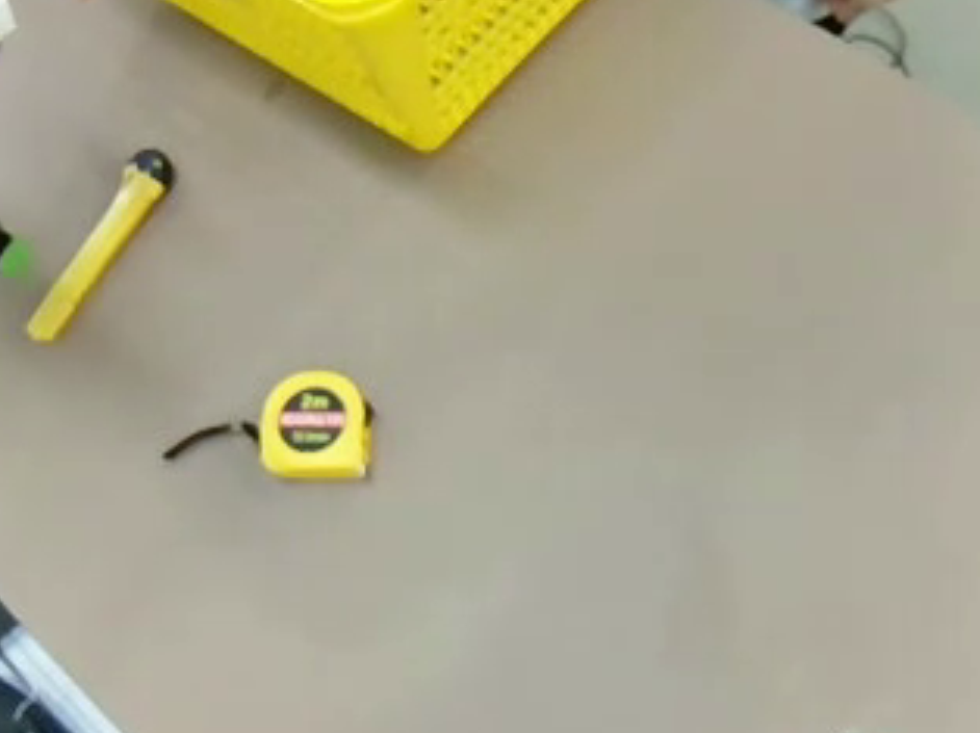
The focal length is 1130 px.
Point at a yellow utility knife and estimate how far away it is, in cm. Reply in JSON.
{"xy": [145, 182], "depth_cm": 69.4}
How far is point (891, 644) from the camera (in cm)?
54.7
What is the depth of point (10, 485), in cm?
65.3
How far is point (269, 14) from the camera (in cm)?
61.3
